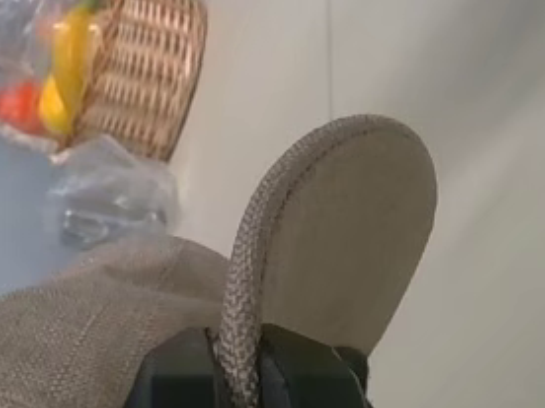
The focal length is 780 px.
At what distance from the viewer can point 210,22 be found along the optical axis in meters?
0.787

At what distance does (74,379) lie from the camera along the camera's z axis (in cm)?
9.7

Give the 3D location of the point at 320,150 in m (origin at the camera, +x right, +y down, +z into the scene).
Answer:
(0.006, -0.007, 0.103)

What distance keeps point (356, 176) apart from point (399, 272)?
0.154 feet

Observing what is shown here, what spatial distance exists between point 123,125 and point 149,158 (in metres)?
0.041

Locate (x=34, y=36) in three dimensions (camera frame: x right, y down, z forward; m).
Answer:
(-0.239, -0.169, 0.779)

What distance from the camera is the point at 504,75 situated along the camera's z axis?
30.9cm

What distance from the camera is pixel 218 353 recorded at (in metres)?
0.082

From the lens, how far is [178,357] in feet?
0.255

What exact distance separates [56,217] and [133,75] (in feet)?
0.506

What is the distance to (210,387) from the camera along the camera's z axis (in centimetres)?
7.3

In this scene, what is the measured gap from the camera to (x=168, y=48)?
755 mm

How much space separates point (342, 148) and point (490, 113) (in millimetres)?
216

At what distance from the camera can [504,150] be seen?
0.967ft

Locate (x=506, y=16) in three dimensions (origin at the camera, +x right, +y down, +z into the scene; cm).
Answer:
(8.7, -7.0, 31.9)

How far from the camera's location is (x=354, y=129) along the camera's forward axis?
0.361 feet
